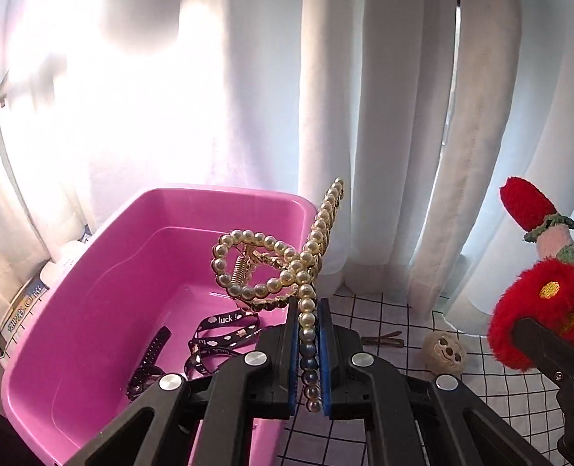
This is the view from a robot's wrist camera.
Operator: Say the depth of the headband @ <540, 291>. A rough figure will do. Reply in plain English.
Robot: Somewhere near 0.09 m.
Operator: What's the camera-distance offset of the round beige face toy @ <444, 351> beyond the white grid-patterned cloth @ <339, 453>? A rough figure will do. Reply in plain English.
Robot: That's about 0.06 m.
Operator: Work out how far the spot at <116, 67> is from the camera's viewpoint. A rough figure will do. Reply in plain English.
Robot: Roughly 0.28 m from the viewpoint.
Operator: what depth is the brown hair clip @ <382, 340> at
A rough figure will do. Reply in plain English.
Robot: Close to 0.37 m.
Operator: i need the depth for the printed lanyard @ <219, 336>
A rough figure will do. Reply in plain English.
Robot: It's roughly 0.37 m from the lens.
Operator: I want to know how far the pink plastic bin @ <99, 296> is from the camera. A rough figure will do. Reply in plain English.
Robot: Estimated at 0.27 m.
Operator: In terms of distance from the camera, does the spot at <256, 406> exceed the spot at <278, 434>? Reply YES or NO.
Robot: NO
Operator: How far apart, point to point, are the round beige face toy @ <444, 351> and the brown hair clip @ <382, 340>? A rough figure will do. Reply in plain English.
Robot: Around 0.10 m.
